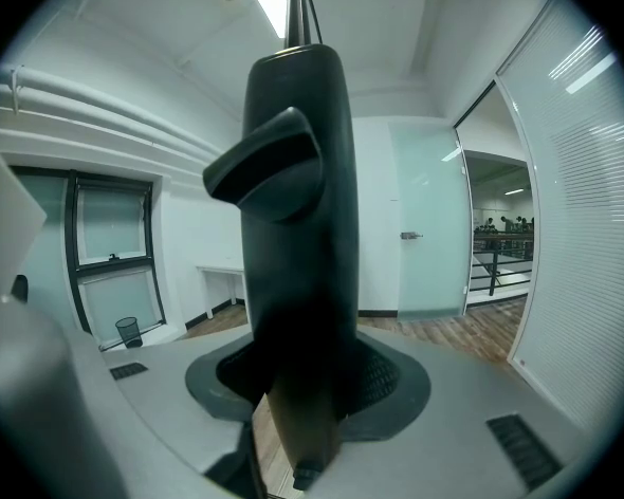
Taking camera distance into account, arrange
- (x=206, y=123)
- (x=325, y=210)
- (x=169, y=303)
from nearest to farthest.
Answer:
(x=325, y=210), (x=169, y=303), (x=206, y=123)

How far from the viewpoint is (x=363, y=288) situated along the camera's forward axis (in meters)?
1.94

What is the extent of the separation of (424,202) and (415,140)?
803 millimetres

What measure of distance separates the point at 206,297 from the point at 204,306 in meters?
0.13

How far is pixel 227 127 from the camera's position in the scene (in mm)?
2078

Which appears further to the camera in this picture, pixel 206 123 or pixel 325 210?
pixel 206 123

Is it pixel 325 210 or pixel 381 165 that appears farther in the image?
pixel 381 165

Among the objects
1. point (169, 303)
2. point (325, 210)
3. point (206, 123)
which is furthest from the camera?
point (206, 123)

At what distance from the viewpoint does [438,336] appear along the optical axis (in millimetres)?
1349

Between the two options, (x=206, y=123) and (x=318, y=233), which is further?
(x=206, y=123)

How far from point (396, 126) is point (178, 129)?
242.2cm

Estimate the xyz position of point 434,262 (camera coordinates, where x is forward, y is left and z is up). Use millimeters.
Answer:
(1661, -1462, -170)

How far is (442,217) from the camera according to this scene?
1.57 meters

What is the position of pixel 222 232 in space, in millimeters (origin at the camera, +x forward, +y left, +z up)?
(2257, 1381, 262)

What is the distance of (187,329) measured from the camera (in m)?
1.59

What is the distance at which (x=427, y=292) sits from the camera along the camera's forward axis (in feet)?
5.63

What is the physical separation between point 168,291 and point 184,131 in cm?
169.2

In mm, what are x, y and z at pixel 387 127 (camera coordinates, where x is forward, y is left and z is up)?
(1614, -977, 1537)

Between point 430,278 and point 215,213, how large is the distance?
305.2 centimetres

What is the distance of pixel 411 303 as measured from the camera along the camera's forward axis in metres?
1.79

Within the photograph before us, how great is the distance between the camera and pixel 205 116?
1.63m

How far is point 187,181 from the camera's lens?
162.3cm

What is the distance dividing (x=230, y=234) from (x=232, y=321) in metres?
1.30
